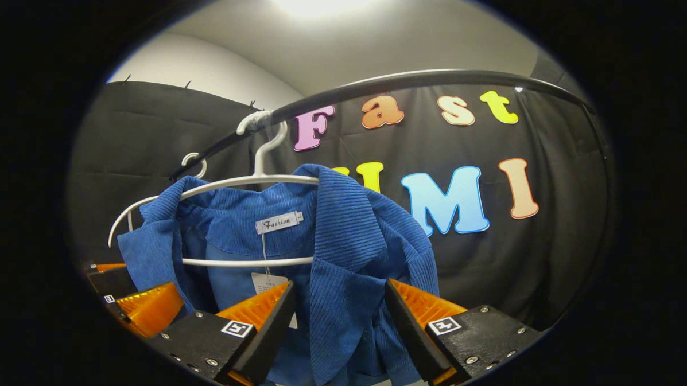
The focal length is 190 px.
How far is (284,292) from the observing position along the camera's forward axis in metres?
0.12

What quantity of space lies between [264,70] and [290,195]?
9.341 ft

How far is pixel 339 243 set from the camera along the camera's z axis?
0.15 m

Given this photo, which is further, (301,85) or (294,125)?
(301,85)

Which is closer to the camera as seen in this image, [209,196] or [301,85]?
[209,196]

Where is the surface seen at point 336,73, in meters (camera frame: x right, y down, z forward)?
(-0.088, -1.971, 2.129)

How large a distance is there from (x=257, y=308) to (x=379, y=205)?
0.16 meters

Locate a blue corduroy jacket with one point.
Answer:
(344,241)

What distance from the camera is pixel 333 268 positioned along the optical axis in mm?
147

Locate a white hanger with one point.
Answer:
(246,182)

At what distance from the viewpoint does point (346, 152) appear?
910 mm

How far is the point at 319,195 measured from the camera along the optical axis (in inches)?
6.28

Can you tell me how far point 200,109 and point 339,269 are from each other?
51.91 inches

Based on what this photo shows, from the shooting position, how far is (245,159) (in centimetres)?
108.4

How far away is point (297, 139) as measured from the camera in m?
1.06

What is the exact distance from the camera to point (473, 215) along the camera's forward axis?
0.56m

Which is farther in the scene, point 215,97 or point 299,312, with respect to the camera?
point 215,97

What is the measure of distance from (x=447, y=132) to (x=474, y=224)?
46.6 cm

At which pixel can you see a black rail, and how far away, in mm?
[407, 81], 115 mm

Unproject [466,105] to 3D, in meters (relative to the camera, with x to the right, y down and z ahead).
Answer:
(0.619, -0.504, 0.669)
